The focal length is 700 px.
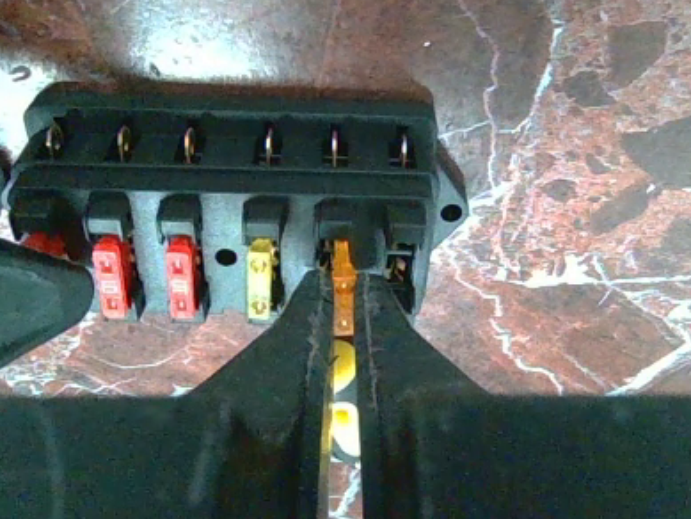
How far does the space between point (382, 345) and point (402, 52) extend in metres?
0.08

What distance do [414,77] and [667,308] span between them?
0.11 m

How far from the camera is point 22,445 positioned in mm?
34

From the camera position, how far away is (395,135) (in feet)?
0.51

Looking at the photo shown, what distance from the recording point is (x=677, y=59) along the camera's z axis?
0.15 meters

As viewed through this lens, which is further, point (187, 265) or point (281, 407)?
point (187, 265)

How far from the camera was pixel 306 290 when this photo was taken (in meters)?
0.13

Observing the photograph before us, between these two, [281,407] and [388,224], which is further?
[388,224]

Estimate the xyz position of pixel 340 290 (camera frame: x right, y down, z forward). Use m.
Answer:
(-0.001, 0.006, 0.135)

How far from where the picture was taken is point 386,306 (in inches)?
4.72

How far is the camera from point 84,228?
5.77 inches

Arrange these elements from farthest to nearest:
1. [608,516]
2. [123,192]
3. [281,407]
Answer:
[123,192] > [281,407] > [608,516]

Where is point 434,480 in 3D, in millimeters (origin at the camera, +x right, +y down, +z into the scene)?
(4, 10, 33)

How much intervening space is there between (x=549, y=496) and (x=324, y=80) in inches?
5.31

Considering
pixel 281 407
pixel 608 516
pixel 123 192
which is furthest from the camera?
pixel 123 192

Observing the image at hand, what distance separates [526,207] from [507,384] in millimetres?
68

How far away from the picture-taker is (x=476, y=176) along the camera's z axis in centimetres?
17.3

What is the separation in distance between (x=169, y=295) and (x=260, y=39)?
0.193 feet

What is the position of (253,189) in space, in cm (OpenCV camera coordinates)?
(-1.9, -1.5, 14.4)

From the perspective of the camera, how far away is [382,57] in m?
0.15

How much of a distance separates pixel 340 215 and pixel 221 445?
11.0cm

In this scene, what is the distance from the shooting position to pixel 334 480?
103 mm

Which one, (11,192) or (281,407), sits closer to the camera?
(281,407)
